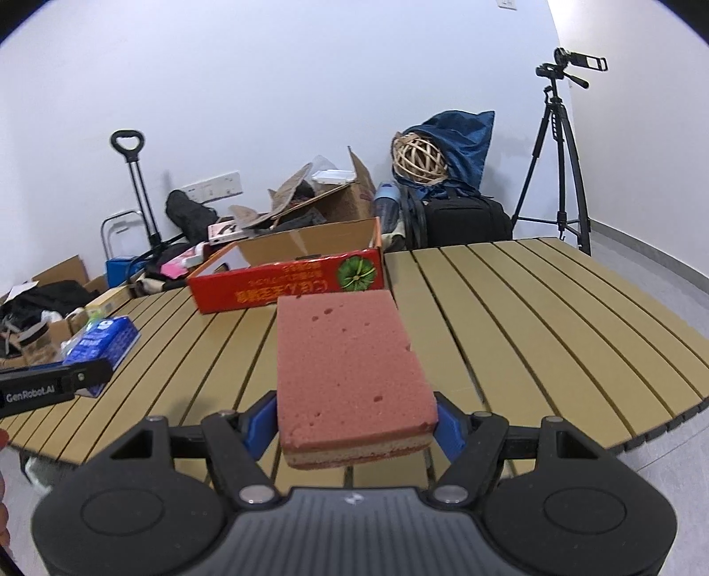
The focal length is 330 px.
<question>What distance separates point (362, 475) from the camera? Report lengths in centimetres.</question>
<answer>22.5 cm</answer>
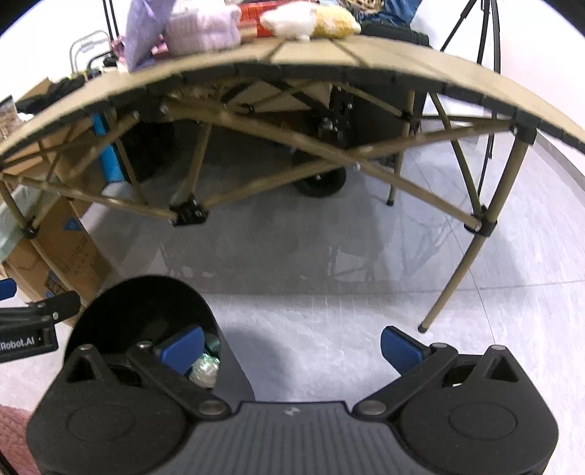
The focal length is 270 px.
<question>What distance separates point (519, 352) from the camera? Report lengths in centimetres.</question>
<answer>47.5 cm</answer>
